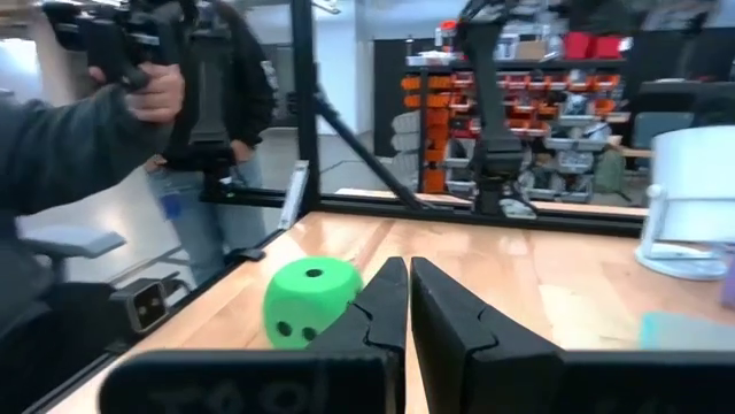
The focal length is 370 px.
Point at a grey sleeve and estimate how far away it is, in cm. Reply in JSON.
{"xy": [75, 145], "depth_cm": 43.7}
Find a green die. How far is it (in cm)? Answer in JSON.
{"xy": [315, 286], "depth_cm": 34.0}
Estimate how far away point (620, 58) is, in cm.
181.3
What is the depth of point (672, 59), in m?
3.481
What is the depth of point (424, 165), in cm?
260.9
